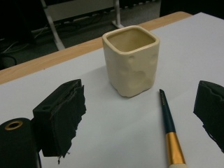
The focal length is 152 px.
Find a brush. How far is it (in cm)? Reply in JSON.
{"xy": [169, 129], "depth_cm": 23.4}
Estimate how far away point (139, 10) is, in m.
2.225
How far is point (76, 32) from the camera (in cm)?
190.4
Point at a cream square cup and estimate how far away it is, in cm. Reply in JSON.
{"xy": [131, 59], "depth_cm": 23.2}
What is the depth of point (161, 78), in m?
0.334
